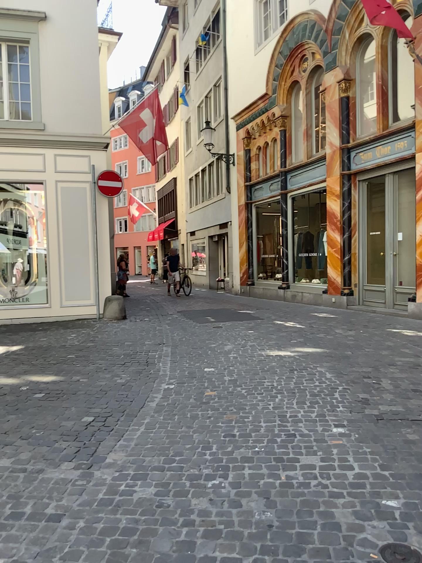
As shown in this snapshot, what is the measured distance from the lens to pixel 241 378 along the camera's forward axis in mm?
4875

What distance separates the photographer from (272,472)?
2793 millimetres

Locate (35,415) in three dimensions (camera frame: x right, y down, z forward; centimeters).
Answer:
(-149, 115, 395)

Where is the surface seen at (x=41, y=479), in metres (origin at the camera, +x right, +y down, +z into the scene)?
(-1.03, 1.21, 2.83)

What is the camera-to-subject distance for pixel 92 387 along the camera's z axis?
472cm

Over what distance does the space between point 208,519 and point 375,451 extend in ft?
4.26

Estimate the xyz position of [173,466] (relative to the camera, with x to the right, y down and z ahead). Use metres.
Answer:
(-0.24, 1.17, 2.95)

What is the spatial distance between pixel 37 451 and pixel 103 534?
121cm

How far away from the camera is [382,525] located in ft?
7.38

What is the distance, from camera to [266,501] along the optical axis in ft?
8.14

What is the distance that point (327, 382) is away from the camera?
459 cm

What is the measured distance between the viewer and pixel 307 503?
2.45m

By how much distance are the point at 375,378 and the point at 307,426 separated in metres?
1.49

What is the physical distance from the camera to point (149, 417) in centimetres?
389

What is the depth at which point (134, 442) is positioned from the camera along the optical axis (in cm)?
338
